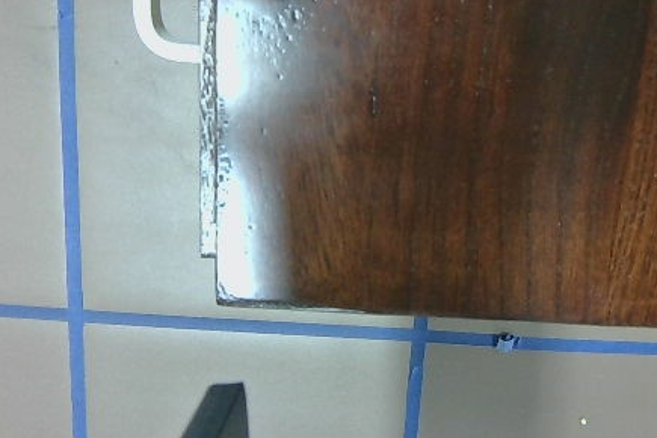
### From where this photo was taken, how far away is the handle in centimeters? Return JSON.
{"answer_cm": 27.9}

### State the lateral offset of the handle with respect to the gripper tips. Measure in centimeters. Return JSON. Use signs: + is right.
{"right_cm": -11.5}

